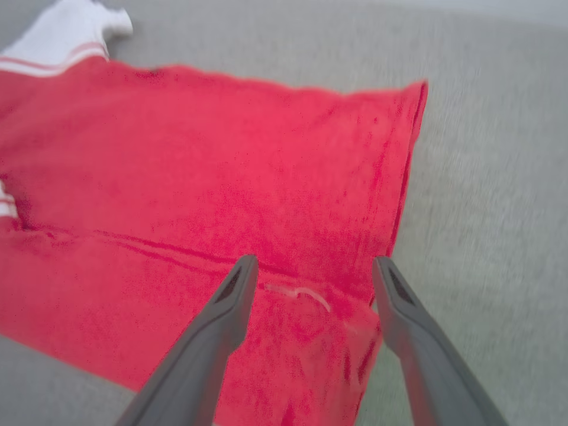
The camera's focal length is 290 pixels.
How far back from the lens is the surface at [199, 115]? -> 24.6 cm
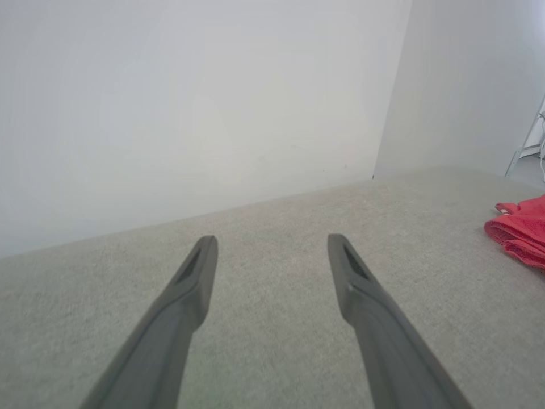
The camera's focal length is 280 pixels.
How far back from the lens is the surface at [297, 156]? -> 56.6 cm
